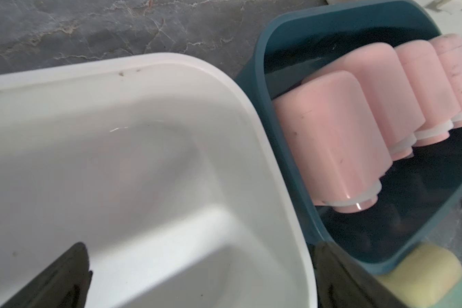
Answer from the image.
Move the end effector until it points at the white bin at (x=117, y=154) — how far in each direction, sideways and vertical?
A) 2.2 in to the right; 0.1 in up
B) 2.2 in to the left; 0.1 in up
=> B) 2.2 in to the left; 0.1 in up
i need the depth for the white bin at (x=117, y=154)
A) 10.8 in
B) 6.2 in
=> B) 6.2 in
